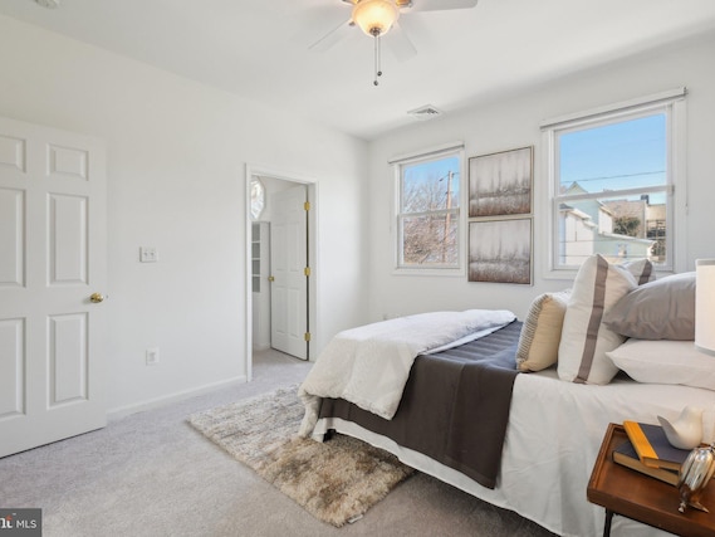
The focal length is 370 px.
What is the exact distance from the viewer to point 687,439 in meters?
1.04

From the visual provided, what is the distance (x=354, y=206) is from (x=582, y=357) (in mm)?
3423

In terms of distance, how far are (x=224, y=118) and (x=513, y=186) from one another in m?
2.74

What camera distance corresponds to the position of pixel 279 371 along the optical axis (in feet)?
12.7

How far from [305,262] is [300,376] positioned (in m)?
1.29

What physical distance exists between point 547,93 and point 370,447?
3.25 metres

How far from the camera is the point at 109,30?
8.10 feet

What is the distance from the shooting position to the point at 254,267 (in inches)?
203

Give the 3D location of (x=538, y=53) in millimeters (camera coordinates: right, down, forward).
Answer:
(1340, -1591, 2756)

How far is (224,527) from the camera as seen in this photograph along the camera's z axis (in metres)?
1.61

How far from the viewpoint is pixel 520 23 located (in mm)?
2400

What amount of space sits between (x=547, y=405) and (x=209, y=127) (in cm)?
326

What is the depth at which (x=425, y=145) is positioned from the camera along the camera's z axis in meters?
4.17

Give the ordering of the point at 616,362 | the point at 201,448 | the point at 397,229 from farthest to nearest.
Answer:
the point at 397,229 > the point at 201,448 > the point at 616,362

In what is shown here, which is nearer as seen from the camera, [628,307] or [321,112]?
[628,307]

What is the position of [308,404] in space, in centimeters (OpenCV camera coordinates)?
(-31, 85, 232)

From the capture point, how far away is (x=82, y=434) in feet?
8.05

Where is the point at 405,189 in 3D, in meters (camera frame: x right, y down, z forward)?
(0.58, -0.97, 4.54)

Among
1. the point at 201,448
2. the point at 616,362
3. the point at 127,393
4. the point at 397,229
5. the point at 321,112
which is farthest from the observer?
the point at 397,229

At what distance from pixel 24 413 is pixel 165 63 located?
8.55 feet

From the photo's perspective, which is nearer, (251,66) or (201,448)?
(201,448)

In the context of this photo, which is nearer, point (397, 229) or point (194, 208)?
point (194, 208)

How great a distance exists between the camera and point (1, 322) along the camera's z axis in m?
2.19
